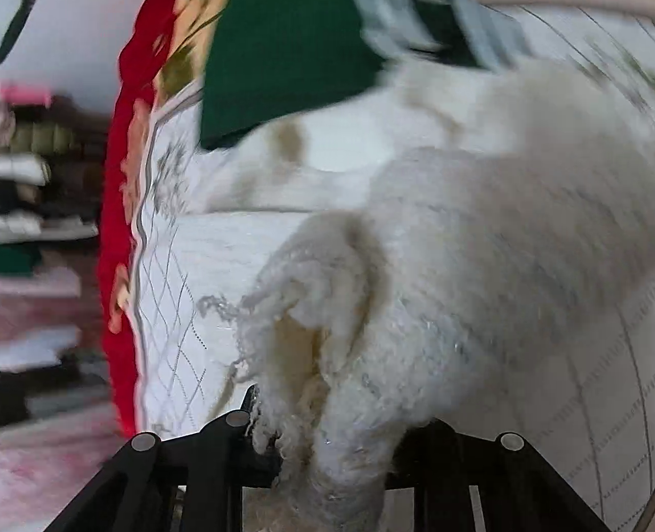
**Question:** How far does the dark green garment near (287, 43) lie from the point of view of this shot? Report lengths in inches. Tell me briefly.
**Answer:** The dark green garment near (287, 43) has a depth from the camera of 10.9in.

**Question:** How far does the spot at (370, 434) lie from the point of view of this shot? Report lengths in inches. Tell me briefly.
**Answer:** The spot at (370, 434) has a depth from the camera of 2.4in.

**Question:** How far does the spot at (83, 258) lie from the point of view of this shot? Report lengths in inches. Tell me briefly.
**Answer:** The spot at (83, 258) has a depth from the camera of 59.5in.

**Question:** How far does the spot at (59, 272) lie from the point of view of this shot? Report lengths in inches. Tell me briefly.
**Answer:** The spot at (59, 272) has a depth from the camera of 53.5in.

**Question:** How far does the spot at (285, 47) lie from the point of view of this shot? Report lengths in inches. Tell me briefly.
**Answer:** The spot at (285, 47) has a depth from the camera of 11.0in.

